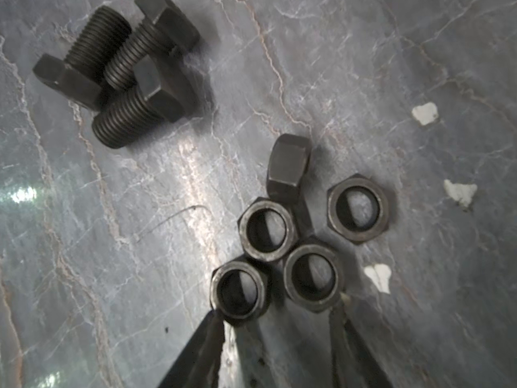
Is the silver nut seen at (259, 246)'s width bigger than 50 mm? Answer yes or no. No.
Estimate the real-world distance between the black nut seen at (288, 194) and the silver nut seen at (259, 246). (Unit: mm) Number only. 23
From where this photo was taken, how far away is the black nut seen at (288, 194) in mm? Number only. 95
